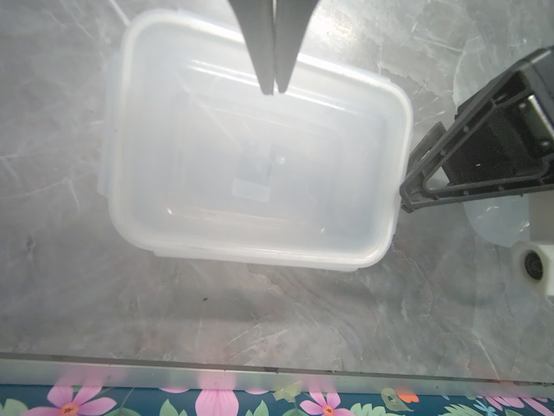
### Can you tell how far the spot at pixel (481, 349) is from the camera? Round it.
It's roughly 31 centimetres from the lens.

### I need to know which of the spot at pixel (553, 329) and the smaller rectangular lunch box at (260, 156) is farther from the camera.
That would be the spot at pixel (553, 329).

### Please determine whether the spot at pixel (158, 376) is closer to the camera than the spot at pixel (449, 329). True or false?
true

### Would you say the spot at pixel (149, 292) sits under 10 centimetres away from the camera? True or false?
false

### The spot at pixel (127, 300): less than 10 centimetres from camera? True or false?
false

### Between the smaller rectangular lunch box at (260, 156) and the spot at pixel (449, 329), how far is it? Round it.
Best guess: 31 centimetres.

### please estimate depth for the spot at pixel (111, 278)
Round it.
About 20 centimetres.

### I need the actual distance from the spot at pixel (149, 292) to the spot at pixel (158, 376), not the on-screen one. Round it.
Best guess: 8 centimetres.

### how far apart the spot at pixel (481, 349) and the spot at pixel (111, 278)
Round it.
Approximately 45 centimetres.

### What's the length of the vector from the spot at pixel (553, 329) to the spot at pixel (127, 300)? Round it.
Estimated: 58 centimetres.

